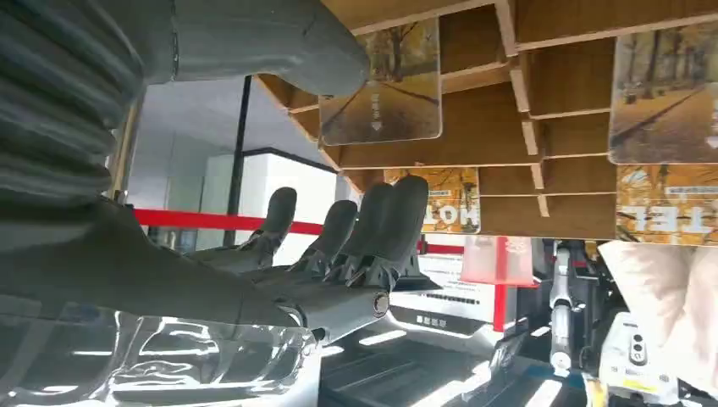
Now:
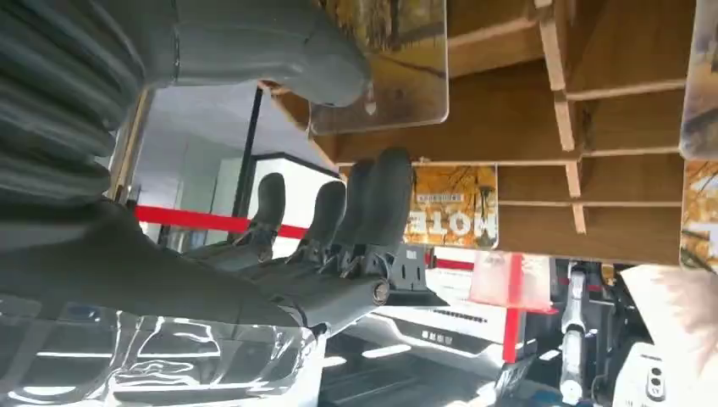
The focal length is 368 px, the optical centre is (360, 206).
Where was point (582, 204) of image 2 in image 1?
[545, 195]
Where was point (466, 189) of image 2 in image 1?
[452, 186]
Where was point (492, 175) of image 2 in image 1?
[474, 174]
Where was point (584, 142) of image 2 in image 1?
[545, 148]
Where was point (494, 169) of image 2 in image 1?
[475, 169]
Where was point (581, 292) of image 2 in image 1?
[567, 268]
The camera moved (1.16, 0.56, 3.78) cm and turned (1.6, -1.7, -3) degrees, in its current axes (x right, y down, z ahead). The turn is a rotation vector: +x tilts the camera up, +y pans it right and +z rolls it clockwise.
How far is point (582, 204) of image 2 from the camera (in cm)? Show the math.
Same point in image 1: (545, 195)
Lens distortion: small
Without the rotation = (545, 195) rotated by (-1.6, 1.7, 3) degrees = (559, 215)
Parallax in x = 559 - 582 = -23 px
Pixels from centre = 559 - 360 = 199 px
Depth = (focal length * move right - pixels from centre * move ahead) / parallax = (368 * 1.16 - 199 * 3.78) / (-23) = (426.88 - 752.22) / (-23) = -325.34 / (-23) = 14.1 cm
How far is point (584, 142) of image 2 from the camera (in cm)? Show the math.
Same point in image 1: (545, 148)
Lens distortion: small
Without the rotation = (545, 148) rotated by (-1.6, 1.7, 3) degrees = (561, 168)
Parallax in y = 168 - 142 = 26 px
Pixels from centre = 168 - 206 = -38 px
Depth = (focal length * move down - pixels from centre * move ahead) / parallax = (368 * 0.56 - (-38) * 3.78) / 26 = (206.08 - (-143.64)) / 26 = 349.72 / 26 = 13.5 cm
